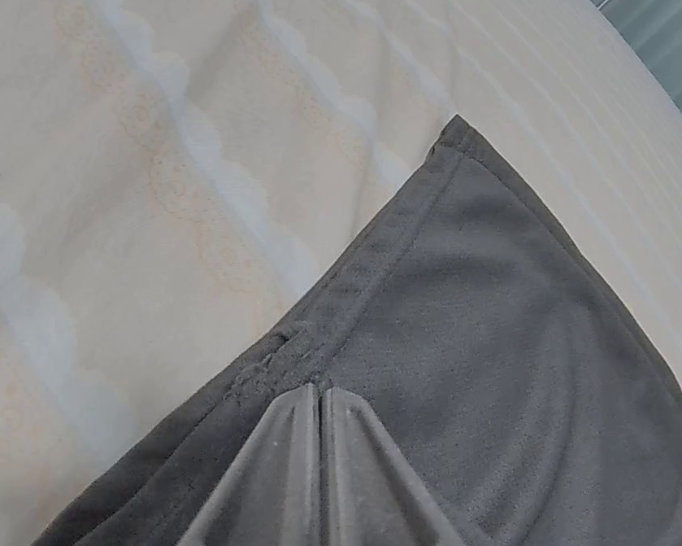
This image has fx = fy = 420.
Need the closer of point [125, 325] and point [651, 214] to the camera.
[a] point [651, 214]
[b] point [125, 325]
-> b
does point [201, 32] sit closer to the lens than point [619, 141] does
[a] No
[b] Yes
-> b
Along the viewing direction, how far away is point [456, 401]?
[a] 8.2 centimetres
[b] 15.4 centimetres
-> b
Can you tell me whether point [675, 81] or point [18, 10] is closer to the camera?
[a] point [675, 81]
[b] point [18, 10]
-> b
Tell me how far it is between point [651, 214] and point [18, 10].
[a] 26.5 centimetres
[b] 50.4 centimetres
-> b
